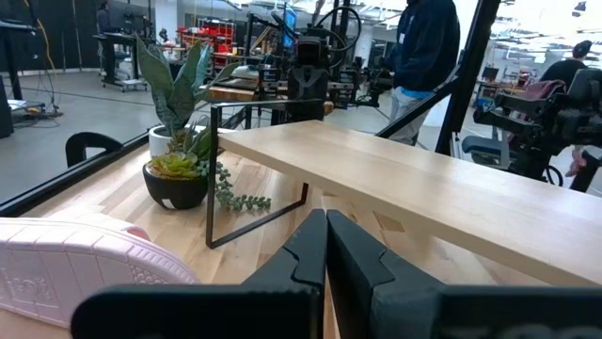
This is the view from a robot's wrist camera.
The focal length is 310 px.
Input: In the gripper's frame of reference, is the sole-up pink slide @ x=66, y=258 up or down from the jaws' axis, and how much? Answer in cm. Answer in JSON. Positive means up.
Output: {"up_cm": -8.6}
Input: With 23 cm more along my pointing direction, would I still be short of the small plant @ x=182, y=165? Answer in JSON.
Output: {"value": true}
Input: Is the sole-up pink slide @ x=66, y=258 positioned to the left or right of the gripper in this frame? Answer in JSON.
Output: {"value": "left"}
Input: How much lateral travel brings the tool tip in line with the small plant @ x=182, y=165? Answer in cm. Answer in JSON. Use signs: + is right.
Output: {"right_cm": -18.8}
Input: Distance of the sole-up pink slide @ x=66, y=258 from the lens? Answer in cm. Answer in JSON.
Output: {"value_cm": 23.2}
